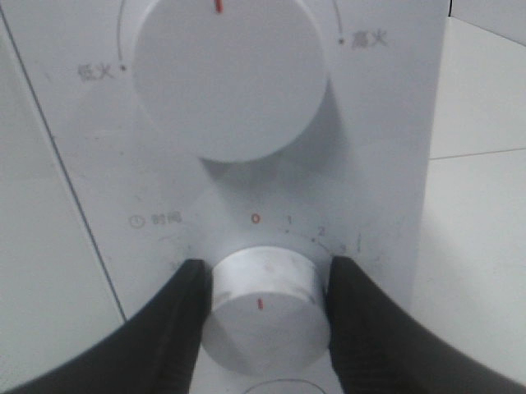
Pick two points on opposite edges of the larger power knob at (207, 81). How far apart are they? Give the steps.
Physical size ≈ 3.7 cm
Edges: (133, 81), (325, 81)
Size in the image = 325 - 133 = 192 px
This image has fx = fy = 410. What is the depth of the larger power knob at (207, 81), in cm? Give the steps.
Distance from the camera = focal length · physical size / size in the image = 410 · 3.7 / 192 = 7.9 cm
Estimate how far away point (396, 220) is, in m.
0.12
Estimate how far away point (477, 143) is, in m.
0.43
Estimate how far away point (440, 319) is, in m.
0.24
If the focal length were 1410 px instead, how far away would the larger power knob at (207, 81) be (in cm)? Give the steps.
Distance from the camera = focal length · physical size / size in the image = 1410 · 3.7 / 192 = 27.2 cm
